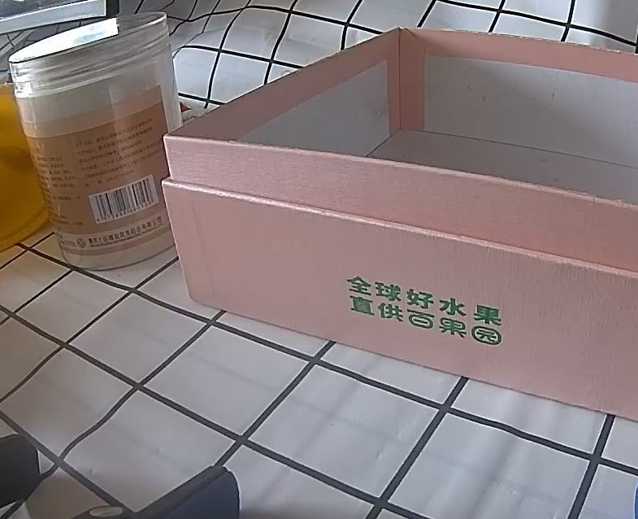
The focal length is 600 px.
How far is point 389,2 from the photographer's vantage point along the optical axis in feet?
1.274

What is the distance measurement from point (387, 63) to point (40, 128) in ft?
0.621

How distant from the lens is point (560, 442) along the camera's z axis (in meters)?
0.160

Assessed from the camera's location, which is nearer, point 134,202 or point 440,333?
point 440,333

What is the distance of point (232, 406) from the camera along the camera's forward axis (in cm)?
18.9

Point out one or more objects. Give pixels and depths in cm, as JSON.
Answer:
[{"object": "pink box", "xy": [476, 305], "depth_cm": 17.1}]

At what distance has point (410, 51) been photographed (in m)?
0.339

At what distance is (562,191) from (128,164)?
0.592 feet

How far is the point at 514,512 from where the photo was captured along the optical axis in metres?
0.143

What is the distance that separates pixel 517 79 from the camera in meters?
0.313

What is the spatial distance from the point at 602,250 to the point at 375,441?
8.4 cm

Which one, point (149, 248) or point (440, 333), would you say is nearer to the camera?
point (440, 333)

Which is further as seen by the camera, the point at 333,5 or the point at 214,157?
the point at 333,5

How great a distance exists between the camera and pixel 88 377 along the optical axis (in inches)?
8.22

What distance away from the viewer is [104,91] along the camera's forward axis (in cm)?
23.4

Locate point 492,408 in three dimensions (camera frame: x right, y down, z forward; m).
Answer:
(0.053, 0.045, 0.176)

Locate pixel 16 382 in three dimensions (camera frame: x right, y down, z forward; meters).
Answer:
(-0.119, 0.043, 0.212)

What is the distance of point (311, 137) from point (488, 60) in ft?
0.374
